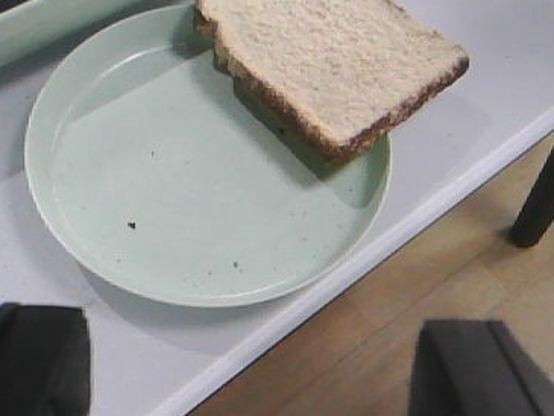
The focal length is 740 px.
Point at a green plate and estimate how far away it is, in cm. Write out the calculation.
Location: (173, 189)
Opposite edges: (50, 79), (331, 267)
Size in the image = √((331 - 50)² + (267 - 79)²) = 338 px
True size ≈ 17.6 cm
Depth = focal length × true size / size in the image = 740 × 17.6 / 338 = 38.5 cm
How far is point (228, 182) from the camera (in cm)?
39.0
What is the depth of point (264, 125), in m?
0.411
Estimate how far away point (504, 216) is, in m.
1.334
